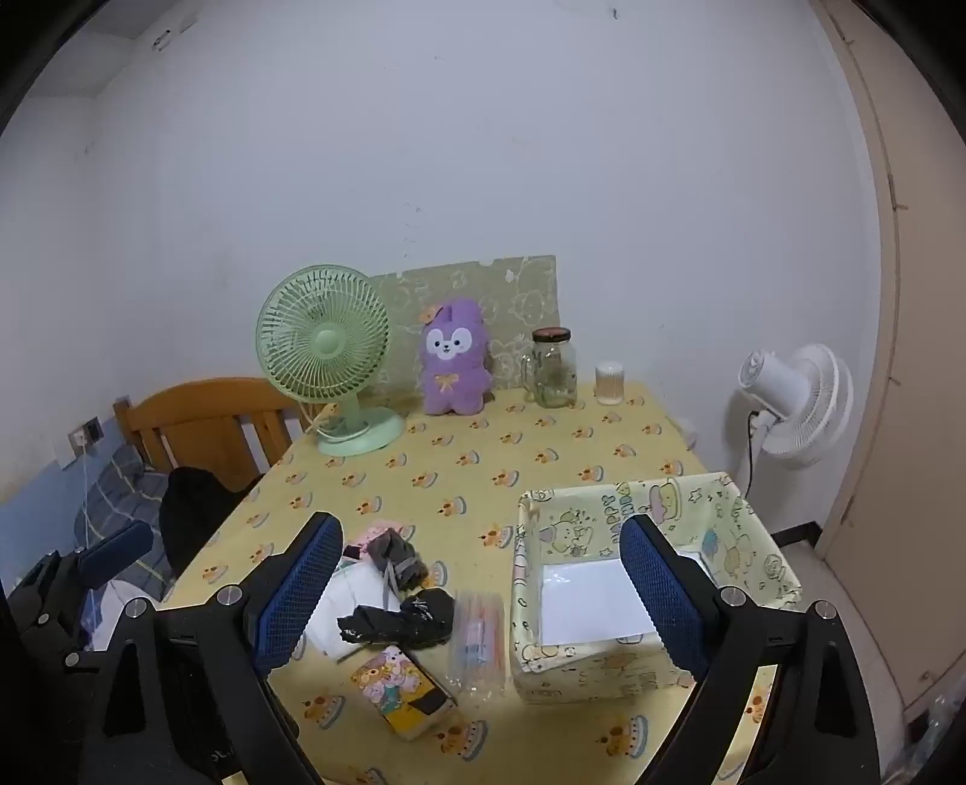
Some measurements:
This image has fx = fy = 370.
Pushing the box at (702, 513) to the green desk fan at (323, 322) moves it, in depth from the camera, farther
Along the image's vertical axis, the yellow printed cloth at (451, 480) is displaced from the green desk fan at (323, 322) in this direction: down.
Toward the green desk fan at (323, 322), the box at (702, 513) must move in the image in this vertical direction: up.
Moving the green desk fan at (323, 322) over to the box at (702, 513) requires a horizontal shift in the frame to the right.
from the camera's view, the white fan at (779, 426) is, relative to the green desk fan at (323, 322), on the right.
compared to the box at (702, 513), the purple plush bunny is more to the left in this shot.
